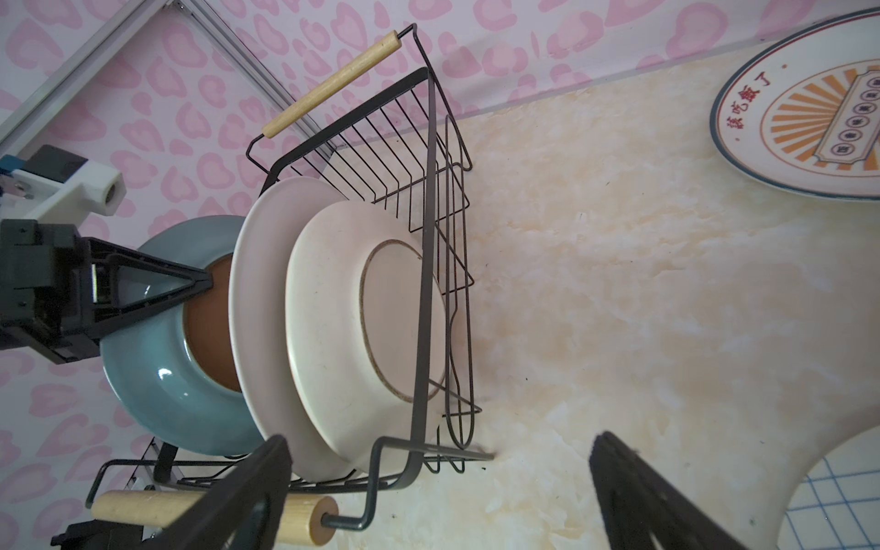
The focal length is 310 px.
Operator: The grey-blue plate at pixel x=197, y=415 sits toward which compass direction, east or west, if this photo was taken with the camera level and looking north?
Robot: west
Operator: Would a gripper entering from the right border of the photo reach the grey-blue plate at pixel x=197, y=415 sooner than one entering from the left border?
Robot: no
